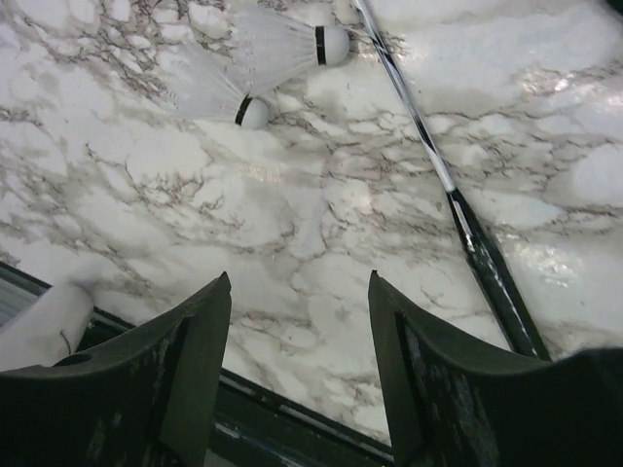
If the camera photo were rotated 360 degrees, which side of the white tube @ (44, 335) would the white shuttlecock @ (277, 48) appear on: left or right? right
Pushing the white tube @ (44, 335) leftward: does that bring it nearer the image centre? no
